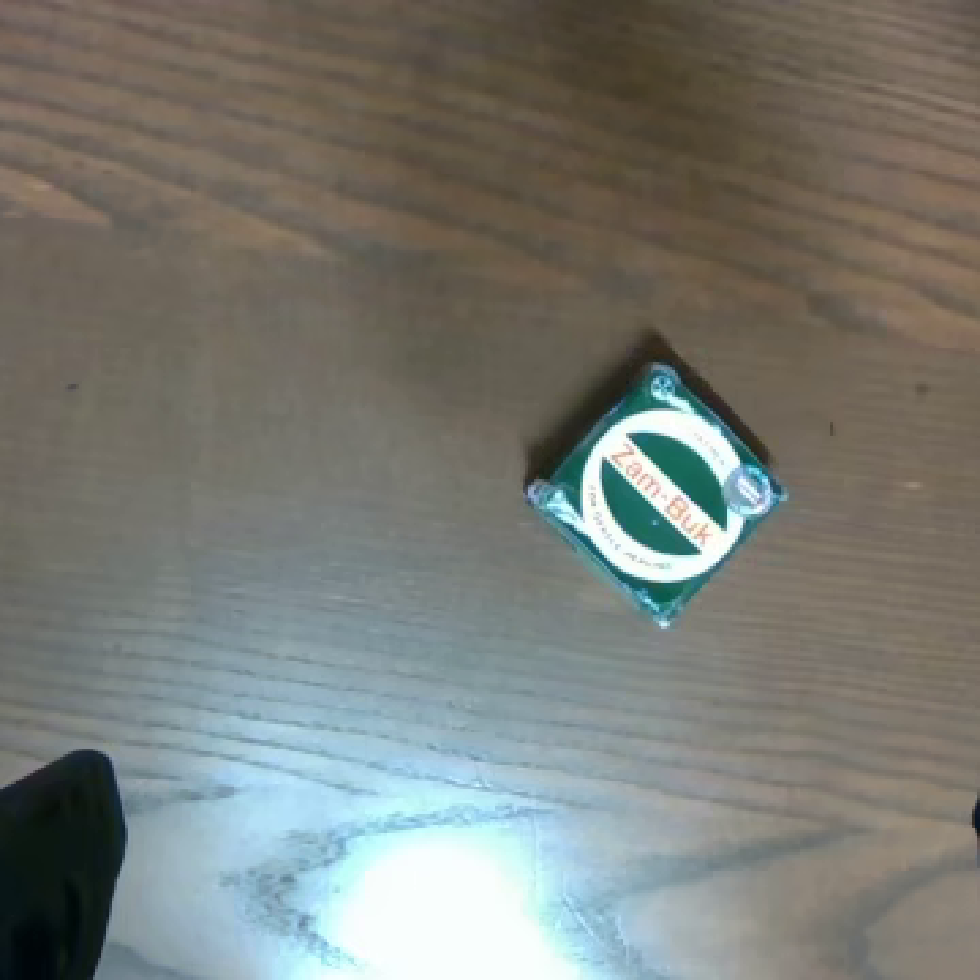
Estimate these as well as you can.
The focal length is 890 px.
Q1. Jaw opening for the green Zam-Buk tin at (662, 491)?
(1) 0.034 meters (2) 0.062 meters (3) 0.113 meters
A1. 2

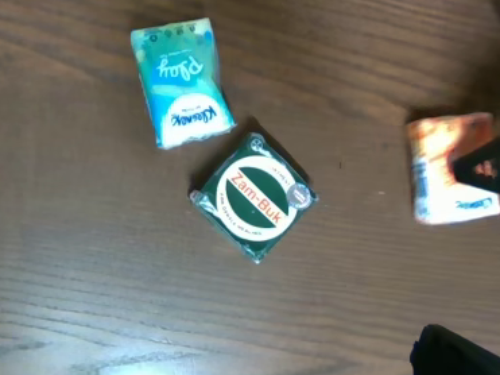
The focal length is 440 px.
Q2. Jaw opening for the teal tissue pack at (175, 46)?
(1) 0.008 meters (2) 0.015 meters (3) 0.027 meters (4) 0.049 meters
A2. 4

